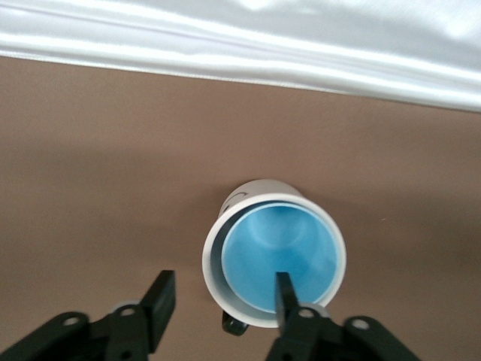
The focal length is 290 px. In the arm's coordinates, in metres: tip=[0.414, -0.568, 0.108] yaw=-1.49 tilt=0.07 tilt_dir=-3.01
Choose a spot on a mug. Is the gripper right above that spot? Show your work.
Mug: at (226, 289)
Where the gripper would land: (227, 269)
Error right in the image ≈ -0.001 m
Error up in the image ≈ -0.012 m
Image right, in the arm's axes = (cos(yaw), sin(yaw)) = (cos(-1.49), sin(-1.49)) = (0.081, -0.997)
Image up, in the arm's axes = (-sin(yaw), cos(yaw)) = (0.997, 0.081)
Move = error right × image right + error up × image up = -0.001 × (0.081, -0.997) + (-0.012) × (0.997, 0.081) = (-0.012, 0.000) m
Target = tip + move = (0.414, -0.568) + (-0.012, 0.000) = (0.402, -0.568) m
Distance to move = √((-0.012)² + 0.000²) = 0.012 m
Lined up (within 0.02 m)? 0.012 < 0.02, so yes
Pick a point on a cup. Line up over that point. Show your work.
Cup: at (278, 255)
Where the gripper would land: (227, 269)
Error right in the image ≈ 0.041 m
Error up in the image ≈ -0.013 m, ignoring height (the point only appears above the landing spot because of the viewpoint)
Image right, in the arm's axes = (cos(yaw), sin(yaw)) = (cos(-1.49), sin(-1.49)) = (0.081, -0.997)
Image up, in the arm's axes = (-sin(yaw), cos(yaw)) = (0.997, 0.081)
Move = error right × image right + error up × image up = 0.041 × (0.081, -0.997) + (-0.013) × (0.997, 0.081) = (-0.010, -0.042) m
Target = tip + move = (0.414, -0.568) + (-0.010, -0.042) = (0.404, -0.610) m
Distance to move = √((-0.010)² + (-0.042)²) = 0.043 m
Lined up already (within 0.02 m)? 0.043 ≥ 0.02, so no
